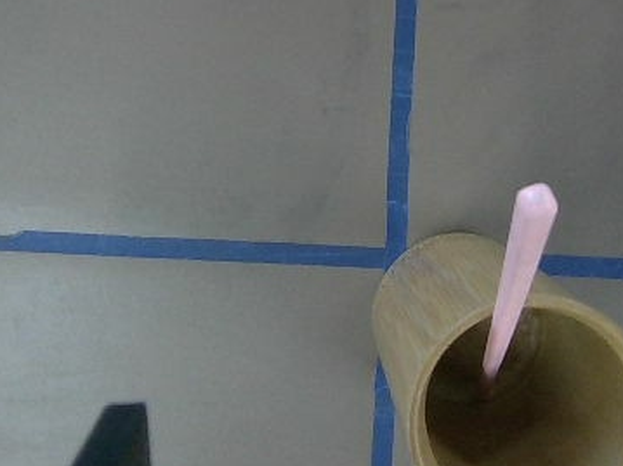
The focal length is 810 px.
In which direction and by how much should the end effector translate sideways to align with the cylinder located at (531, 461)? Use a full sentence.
The left/right gap between the gripper fingers and the cylinder located at (531, 461) measures 2.5 in to the right.
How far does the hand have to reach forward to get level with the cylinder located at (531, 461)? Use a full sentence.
Projected onto the approach axis, the distance from the fingertips to the cylinder located at (531, 461) comes to 5.3 in.
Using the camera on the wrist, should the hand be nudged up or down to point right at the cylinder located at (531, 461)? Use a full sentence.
To line up on the cylinder located at (531, 461), the camera view shows the gripper should go down.
